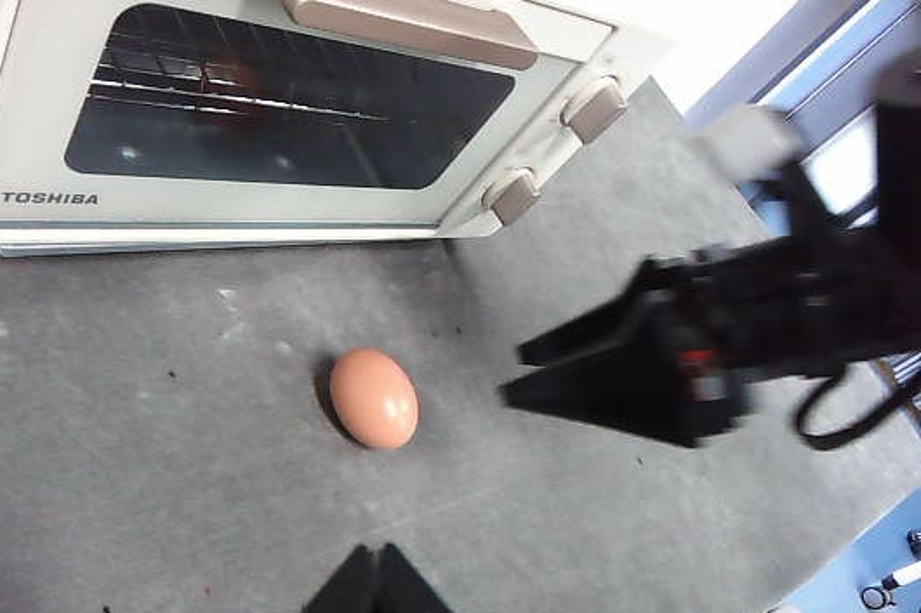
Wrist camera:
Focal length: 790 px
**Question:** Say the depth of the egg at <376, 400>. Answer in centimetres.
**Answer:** 42

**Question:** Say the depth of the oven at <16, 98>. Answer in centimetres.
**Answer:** 29

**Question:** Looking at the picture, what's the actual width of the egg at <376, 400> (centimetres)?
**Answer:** 5

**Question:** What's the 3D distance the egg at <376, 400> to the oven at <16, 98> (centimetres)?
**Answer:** 22

